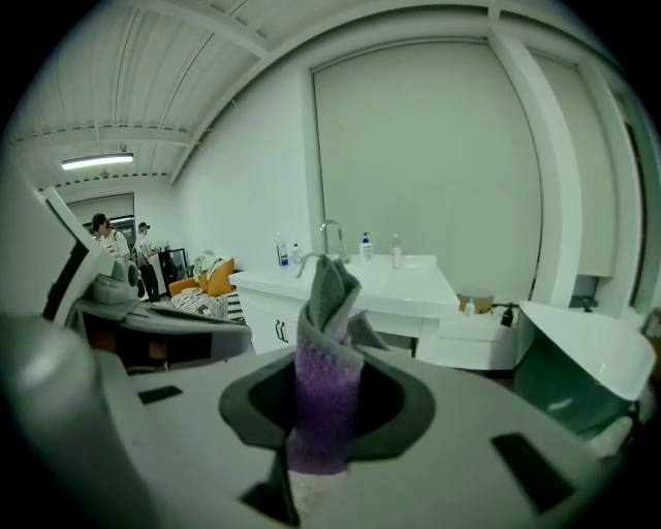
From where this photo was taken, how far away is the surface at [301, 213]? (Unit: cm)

roughly 103.3 centimeters

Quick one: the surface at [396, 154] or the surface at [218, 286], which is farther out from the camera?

the surface at [218, 286]

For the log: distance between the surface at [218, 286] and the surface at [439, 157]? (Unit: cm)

roughly 214.2 centimeters

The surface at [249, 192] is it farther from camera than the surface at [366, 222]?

yep

